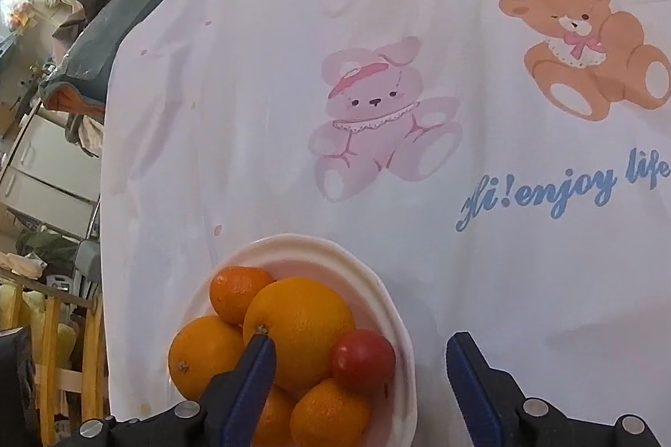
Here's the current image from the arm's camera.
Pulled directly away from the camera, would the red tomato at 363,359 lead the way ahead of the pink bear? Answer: No
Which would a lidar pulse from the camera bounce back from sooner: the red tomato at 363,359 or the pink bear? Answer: The red tomato
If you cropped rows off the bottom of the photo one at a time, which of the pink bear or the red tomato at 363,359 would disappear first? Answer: The red tomato
